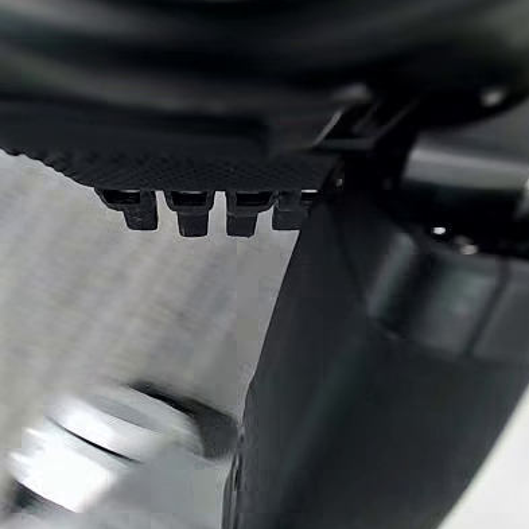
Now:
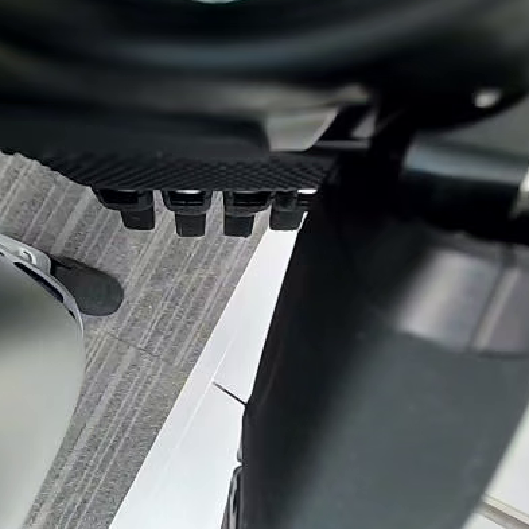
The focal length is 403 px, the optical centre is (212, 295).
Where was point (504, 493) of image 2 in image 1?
out of view
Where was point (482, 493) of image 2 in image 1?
on the gripper
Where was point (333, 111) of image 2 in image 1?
on the gripper
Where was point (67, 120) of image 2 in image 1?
on the gripper
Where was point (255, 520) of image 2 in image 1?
on the gripper
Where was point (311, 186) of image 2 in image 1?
on the gripper
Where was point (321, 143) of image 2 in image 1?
on the gripper
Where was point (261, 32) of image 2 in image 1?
on the gripper
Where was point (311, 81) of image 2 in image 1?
on the gripper
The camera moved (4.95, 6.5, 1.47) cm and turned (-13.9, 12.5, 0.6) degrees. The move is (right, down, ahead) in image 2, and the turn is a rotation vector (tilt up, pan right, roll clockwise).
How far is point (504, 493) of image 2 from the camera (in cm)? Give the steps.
Match in image 1: out of view, so can't triangulate
Depth ≈ 20.5 cm
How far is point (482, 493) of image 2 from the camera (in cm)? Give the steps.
Match in image 1: it moves with the camera, so can't triangulate
Depth ≈ 5.4 cm
